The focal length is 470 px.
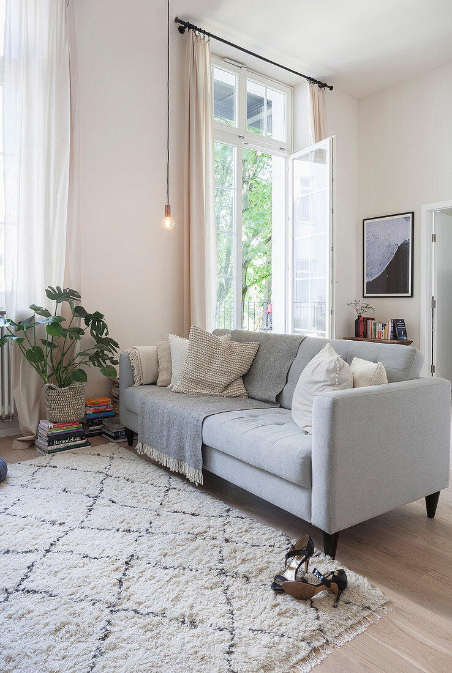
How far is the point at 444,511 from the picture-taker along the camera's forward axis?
227 centimetres

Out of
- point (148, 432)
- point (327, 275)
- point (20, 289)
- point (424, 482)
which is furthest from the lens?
point (327, 275)

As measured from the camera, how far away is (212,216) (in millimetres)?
4254

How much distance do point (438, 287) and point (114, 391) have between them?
12.6 feet

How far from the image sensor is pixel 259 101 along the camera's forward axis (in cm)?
498

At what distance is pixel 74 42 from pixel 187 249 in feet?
5.68

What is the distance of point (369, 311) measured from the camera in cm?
556

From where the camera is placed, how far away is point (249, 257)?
900 cm

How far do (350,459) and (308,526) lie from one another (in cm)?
53

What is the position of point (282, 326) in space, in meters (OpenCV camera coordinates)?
(0.64, -0.11, 5.28)

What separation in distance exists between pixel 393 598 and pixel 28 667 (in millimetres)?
1131

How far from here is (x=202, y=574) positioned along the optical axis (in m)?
1.67

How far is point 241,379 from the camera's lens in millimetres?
2941

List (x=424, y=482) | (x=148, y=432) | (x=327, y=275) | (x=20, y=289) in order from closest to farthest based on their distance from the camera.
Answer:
(x=424, y=482), (x=148, y=432), (x=20, y=289), (x=327, y=275)

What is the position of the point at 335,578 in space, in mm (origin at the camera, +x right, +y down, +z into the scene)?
(364, 801, 1555)

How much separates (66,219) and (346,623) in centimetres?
305

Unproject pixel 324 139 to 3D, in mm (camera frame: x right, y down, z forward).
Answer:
(987, -1965, 4691)

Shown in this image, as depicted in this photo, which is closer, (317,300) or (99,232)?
(99,232)

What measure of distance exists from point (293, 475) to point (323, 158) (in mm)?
3756

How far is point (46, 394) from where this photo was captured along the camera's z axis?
3.21 m

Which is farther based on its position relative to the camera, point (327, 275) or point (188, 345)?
point (327, 275)

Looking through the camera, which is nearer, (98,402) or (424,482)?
(424,482)

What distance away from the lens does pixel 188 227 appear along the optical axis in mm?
4129
